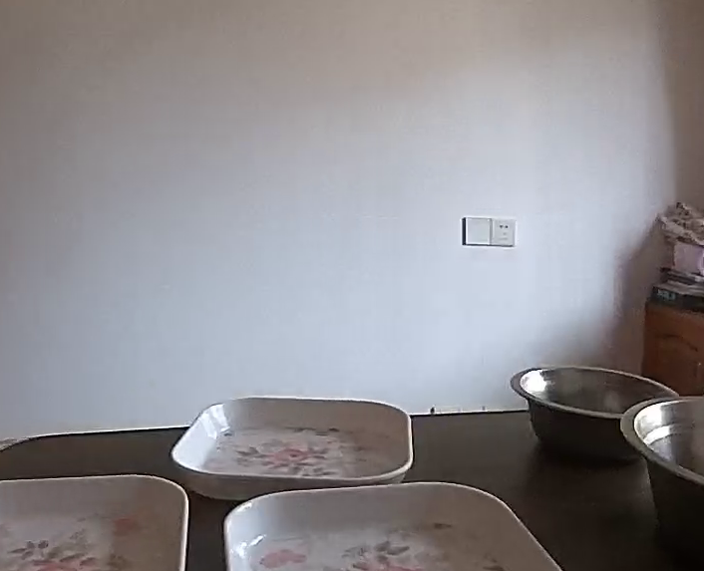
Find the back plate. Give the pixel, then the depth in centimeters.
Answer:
(295, 440), 49.6 centimeters

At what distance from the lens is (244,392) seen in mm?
2151

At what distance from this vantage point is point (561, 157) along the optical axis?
2.230m

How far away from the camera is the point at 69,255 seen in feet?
6.646

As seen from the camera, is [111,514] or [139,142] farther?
[139,142]

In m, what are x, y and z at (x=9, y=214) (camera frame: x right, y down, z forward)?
(-0.968, -0.239, 1.986)

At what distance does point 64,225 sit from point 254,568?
188.3cm

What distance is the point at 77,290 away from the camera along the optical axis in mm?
2042

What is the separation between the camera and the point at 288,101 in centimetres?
208.4

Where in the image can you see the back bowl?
[587, 406]

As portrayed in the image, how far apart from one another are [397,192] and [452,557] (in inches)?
73.51

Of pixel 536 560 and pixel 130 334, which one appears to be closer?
pixel 536 560

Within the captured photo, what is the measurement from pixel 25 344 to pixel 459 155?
1.388 metres

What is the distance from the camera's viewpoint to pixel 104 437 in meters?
0.508

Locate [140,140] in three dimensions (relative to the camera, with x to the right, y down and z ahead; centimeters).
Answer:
(-58.0, -42.9, 202.7)

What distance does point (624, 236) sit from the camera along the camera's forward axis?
90.11 inches

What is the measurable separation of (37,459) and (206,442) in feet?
0.394

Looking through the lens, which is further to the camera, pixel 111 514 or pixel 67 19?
pixel 67 19

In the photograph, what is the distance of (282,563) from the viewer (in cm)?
33.1
